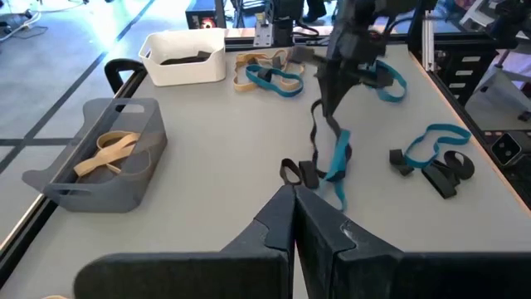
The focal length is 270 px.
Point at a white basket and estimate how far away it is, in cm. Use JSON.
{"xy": [168, 45], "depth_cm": 71.9}
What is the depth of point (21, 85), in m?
2.352
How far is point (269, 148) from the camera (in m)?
0.489
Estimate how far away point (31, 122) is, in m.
1.969
